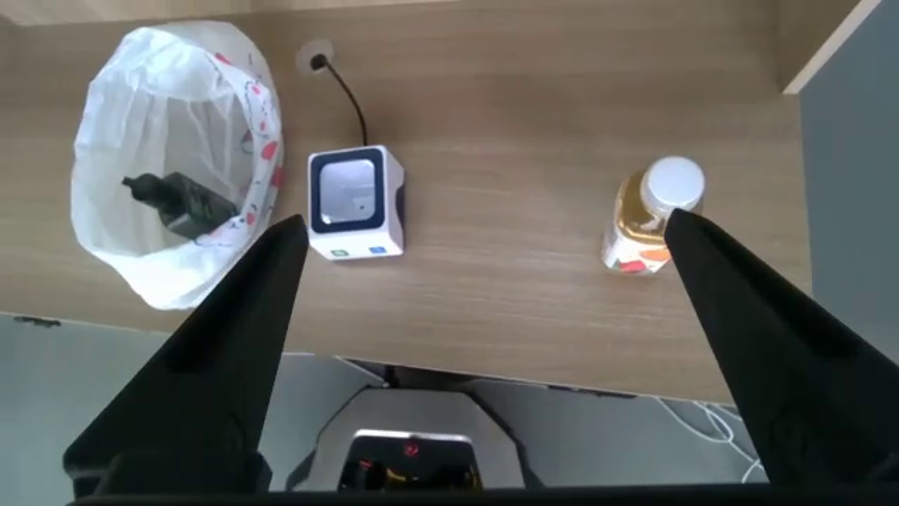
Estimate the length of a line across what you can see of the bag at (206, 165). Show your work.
Real size ≈ 25.8 cm
Edge pixels: (75, 165), (280, 165)
Apparent size = 280 − 75 = 205 px
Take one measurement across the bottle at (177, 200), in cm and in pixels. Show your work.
Real size ≈ 5.8 cm
Edge pixels: (163, 225), (190, 179)
Apparent size = √((190 − 163)² + (225 − 179)²) = 53 px
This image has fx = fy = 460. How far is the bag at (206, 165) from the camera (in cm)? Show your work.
Depth = focal length × real size ÷ apparent size = 460 × 25.8 ÷ 205 = 57.9 cm
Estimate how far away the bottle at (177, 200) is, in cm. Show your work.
Depth = focal length × real size ÷ apparent size = 460 × 5.8 ÷ 53 = 50.3 cm
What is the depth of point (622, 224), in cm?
36.3
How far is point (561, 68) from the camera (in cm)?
55.9
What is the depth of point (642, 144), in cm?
51.4
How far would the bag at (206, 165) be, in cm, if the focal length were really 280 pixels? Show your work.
Depth = focal length × real size ÷ apparent size = 280 × 25.8 ÷ 205 = 35.2 cm
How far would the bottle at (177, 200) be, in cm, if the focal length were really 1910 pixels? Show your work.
Depth = focal length × real size ÷ apparent size = 1910 × 5.8 ÷ 53 = 209.0 cm
